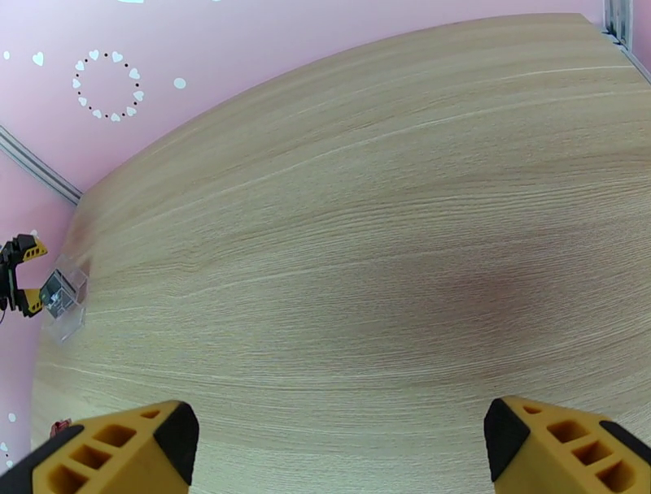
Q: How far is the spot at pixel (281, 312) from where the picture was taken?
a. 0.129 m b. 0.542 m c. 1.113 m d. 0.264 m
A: d. 0.264 m
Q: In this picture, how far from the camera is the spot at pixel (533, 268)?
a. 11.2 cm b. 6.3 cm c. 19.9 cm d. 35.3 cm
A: c. 19.9 cm
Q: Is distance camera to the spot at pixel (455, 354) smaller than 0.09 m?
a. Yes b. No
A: b. No
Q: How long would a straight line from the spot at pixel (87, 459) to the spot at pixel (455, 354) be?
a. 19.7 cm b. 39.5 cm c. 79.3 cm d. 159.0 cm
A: a. 19.7 cm
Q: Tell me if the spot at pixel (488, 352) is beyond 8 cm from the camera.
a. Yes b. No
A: a. Yes
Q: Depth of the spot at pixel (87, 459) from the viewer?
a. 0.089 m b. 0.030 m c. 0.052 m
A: c. 0.052 m
